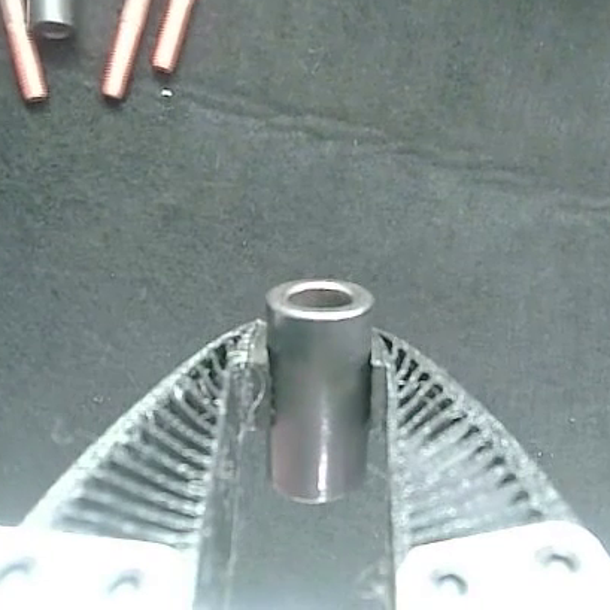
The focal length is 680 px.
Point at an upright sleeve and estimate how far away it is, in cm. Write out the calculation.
Pixel: (319, 403)
Edge pixels: (319, 281), (319, 503)
Size in the image = 503 - 281 = 222 px
Physical size ≈ 4.2 cm
Distance = focal length · physical size / size in the image = 680 · 4.2 / 222 = 12.9 cm
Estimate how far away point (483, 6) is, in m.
0.30
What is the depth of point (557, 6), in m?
0.31
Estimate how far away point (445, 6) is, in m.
0.30
